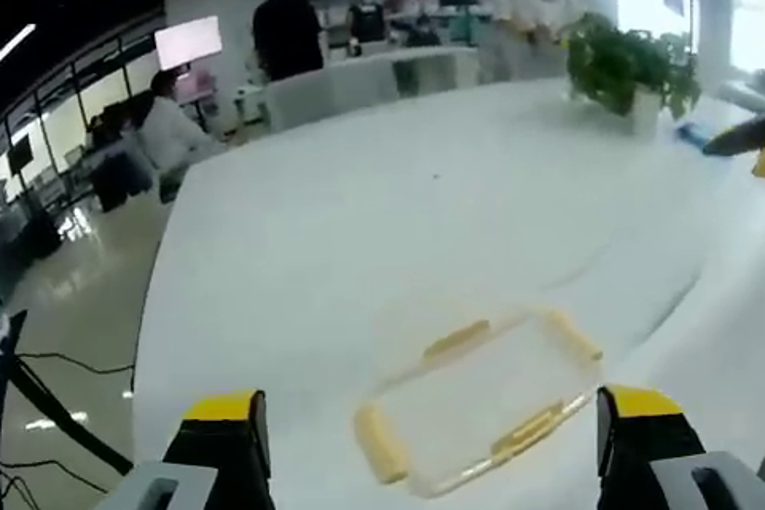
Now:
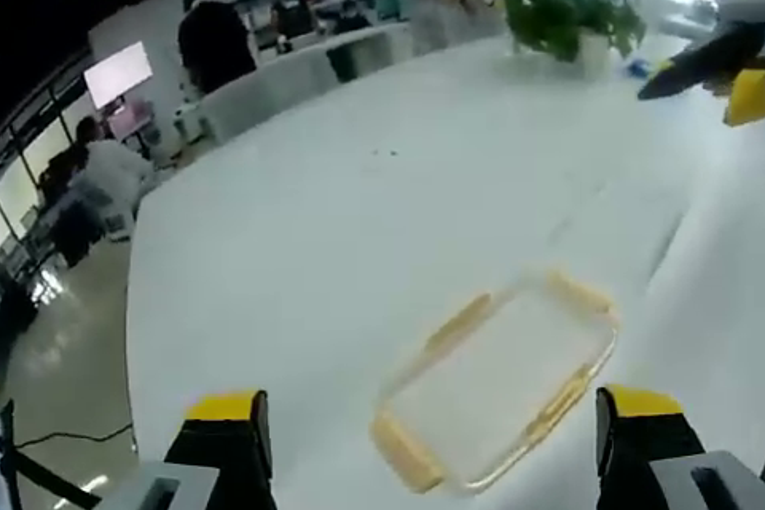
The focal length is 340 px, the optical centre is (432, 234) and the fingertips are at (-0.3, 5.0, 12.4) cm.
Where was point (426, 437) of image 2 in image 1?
[403, 436]
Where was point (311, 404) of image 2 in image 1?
[306, 386]
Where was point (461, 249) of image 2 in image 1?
[475, 276]
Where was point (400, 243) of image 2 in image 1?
[422, 259]
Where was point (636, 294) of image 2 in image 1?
[631, 347]
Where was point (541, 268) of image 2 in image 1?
[542, 307]
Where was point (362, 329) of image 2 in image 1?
[369, 329]
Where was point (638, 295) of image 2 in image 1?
[632, 348]
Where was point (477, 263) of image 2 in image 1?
[486, 291]
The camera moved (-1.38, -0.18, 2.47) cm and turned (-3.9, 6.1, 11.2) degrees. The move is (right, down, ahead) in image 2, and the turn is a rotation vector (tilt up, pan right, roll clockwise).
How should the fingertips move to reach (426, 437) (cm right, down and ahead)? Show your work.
In image 1: (403, 436)
Lens distortion: large, but it mostly cancels out here
With the camera's turn undone = (403, 436) rotated by (3.9, -6.1, -11.2) degrees = (405, 413)
Parallax in y = 413 - 437 = -24 px
Pixels from centre = 413 - 234 = 179 px
Depth = (focal length * move down - pixels from centre * move ahead) / parallax = (340 * (-0.18) - 179 * 2.47) / (-24) = (-61.2 - 442.13) / (-24) = -503.33 / (-24) = 21.0 cm
Right of the camera: about -0.4 cm
Down from the camera: about 14.5 cm
From the fingertips = (right, down, depth) - fingertips = (-0.4, 14.5, 21.0) - (-0.3, 5.0, 12.4) = (-0.1, 9.5, 8.6) cm
Would closing now pinch that exact spot? no
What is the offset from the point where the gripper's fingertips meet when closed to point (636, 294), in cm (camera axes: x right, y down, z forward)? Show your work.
In image 1: (631, 347)
Lens distortion: too large to triangulate
Estimated depth: about 25.8 cm
Right of the camera: about 18.1 cm
Down from the camera: about 5.3 cm
From the fingertips = (right, down, depth) - fingertips = (18.1, 5.3, 25.8) - (-0.3, 5.0, 12.4) = (18.4, 0.3, 13.4) cm
Would closing now pinch that exact spot? no
